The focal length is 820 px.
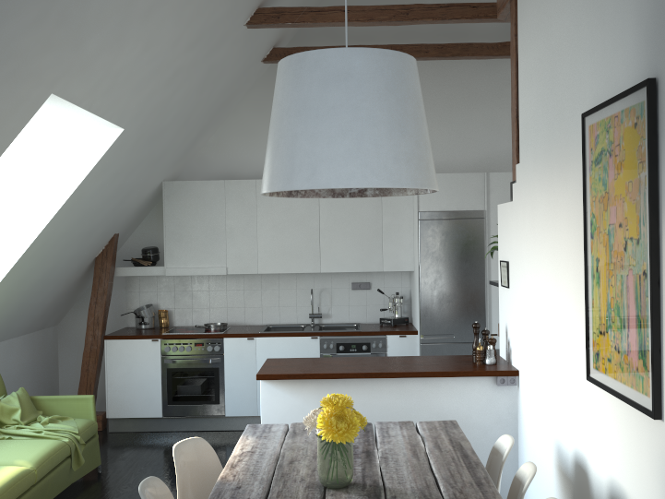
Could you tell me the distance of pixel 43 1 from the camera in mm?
3672

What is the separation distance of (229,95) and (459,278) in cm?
275

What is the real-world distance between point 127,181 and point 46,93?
2.51m

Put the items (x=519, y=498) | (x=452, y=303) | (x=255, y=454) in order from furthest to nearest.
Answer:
(x=452, y=303) > (x=255, y=454) > (x=519, y=498)

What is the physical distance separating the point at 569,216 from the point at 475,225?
353 cm

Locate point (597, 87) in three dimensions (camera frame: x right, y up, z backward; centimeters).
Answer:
(113, 69, -350)

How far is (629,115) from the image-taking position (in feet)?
9.91

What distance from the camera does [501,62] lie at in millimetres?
8244

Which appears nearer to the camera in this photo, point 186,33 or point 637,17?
point 637,17

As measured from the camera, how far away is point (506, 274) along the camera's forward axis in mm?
5507

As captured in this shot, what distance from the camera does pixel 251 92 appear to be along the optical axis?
27.2ft

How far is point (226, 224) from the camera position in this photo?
25.8ft

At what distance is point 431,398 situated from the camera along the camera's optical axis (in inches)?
207

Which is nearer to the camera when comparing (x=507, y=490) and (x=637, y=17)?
(x=637, y=17)

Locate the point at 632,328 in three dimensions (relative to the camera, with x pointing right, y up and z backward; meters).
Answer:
(1.12, -0.30, -3.04)

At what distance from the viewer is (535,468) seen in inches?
134

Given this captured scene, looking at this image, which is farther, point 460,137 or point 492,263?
point 460,137

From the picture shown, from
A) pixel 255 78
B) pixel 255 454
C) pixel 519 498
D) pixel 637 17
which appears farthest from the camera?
pixel 255 78

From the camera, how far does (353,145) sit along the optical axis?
2886 millimetres

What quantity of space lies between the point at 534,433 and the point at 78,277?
4.69 meters

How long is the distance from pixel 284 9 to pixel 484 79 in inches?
102

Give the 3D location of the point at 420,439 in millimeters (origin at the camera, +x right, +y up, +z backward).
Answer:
(429, -931, -3996)

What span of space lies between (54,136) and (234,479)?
341 cm
